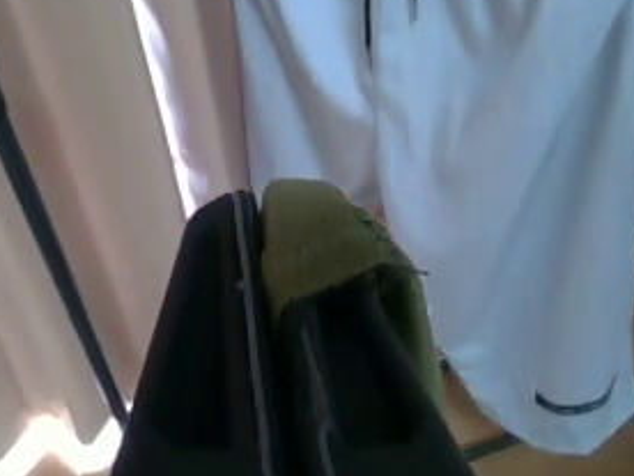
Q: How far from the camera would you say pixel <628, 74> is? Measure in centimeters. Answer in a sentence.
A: Measured from the camera, pixel <628, 74> is 58 cm away.
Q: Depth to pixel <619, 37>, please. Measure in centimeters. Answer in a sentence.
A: Measured from the camera, pixel <619, 37> is 56 cm away.
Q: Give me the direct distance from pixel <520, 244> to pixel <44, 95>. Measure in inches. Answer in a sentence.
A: Measured point to point, pixel <520, 244> and pixel <44, 95> are 21 in apart.
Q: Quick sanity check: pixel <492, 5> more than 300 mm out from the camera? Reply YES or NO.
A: YES
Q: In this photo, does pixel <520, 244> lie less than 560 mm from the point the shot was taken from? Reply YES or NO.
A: NO
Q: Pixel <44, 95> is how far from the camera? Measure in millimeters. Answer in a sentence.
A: Measured from the camera, pixel <44, 95> is 833 mm away.
